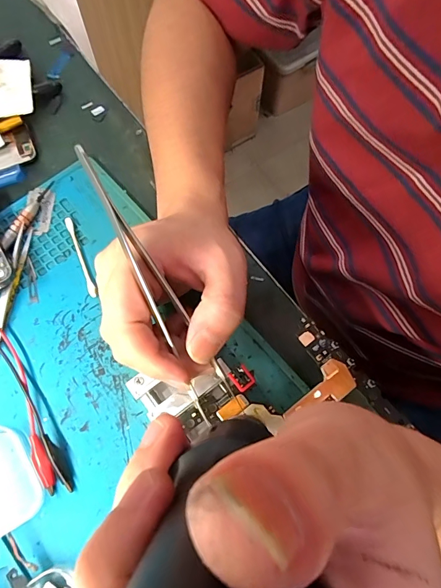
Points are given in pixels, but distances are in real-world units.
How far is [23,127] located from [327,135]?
0.834 ft

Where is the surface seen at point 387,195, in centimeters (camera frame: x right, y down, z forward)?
(12.2, -7.2, 28.4)

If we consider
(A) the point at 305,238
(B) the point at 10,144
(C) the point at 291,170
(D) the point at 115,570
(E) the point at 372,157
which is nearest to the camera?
(D) the point at 115,570

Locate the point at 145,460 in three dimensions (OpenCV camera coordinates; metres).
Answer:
(-0.022, 0.048, 0.103)

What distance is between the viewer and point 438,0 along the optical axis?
0.21m

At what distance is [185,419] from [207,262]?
0.313 feet

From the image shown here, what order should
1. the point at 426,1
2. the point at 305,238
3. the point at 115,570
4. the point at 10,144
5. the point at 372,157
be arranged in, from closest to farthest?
the point at 115,570
the point at 426,1
the point at 372,157
the point at 10,144
the point at 305,238

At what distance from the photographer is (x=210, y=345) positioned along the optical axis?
183 mm

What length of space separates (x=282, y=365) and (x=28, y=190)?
248 mm

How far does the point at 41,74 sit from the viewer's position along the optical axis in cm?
35.6

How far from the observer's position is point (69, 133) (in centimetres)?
33.8

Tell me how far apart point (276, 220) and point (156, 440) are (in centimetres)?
49.5

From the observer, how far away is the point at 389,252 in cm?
29.4

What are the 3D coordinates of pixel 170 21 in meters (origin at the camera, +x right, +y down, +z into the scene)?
(-0.039, -0.209, 0.306)

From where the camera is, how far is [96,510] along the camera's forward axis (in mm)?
221

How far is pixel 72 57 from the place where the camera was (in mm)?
370

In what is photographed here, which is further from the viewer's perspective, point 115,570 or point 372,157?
point 372,157

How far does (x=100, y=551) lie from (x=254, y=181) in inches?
50.28

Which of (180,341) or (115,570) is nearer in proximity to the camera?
(115,570)

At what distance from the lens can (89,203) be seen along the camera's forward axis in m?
0.31

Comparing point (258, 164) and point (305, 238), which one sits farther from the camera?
point (258, 164)

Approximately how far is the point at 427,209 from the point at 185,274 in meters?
0.18

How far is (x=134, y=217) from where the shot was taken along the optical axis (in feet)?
0.99
